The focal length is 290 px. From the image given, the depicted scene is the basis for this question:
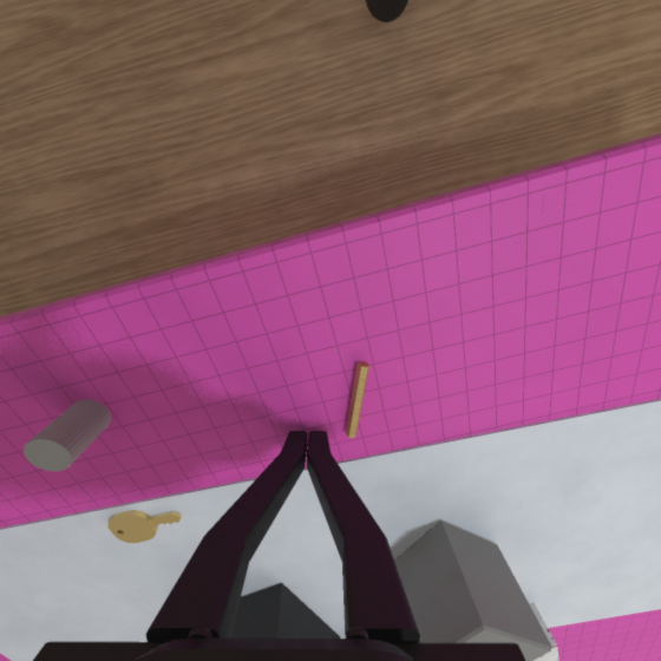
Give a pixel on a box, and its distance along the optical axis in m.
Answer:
(277,616), 0.191 m

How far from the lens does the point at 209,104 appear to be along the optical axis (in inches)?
24.90

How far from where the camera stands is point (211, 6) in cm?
57.1

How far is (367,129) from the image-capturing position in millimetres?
665

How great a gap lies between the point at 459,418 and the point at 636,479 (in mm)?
134

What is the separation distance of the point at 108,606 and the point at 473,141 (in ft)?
3.118

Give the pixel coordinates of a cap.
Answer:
(67, 436)

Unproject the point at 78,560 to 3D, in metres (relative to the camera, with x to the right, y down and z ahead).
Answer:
(-0.164, 0.150, 0.188)

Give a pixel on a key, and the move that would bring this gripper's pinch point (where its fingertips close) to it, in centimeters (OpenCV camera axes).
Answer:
(139, 524), offset (-10.2, 5.8, 1.9)

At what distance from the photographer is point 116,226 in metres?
0.721

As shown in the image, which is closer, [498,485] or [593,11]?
[498,485]

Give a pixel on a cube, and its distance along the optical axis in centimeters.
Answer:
(468, 593), 15.3 centimeters

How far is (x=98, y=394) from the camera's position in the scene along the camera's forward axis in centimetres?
14.1

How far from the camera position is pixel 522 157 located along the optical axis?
2.307 feet

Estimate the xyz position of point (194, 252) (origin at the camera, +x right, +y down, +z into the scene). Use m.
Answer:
(-0.357, -0.206, 0.755)

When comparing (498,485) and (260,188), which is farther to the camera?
(260,188)

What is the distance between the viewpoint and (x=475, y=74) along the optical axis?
2.080 ft

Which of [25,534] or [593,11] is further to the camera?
[593,11]

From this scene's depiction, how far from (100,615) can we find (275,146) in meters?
0.786

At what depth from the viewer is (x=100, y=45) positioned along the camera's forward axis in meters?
0.586

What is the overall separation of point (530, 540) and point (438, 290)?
0.204 metres
